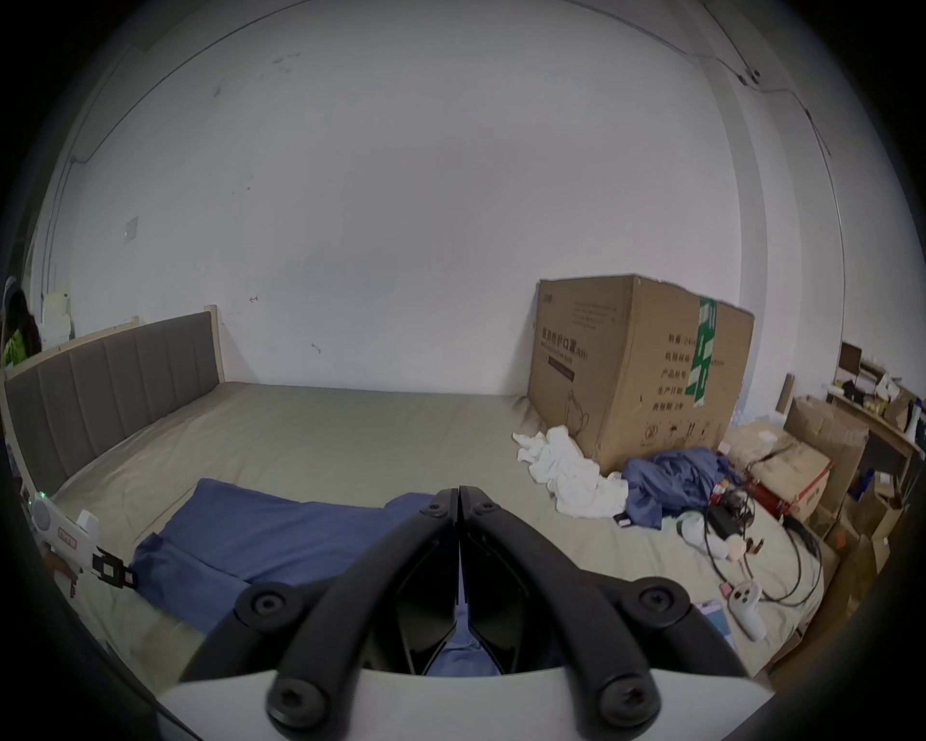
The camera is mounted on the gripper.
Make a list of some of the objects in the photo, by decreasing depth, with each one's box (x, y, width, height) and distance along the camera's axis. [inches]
- white cloth: [512, 426, 116, 93], 24.1 in
- large cardboard box: [529, 275, 224, 199], 20.1 in
- dark blue crumpled cloth: [622, 448, 108, 81], 18.1 in

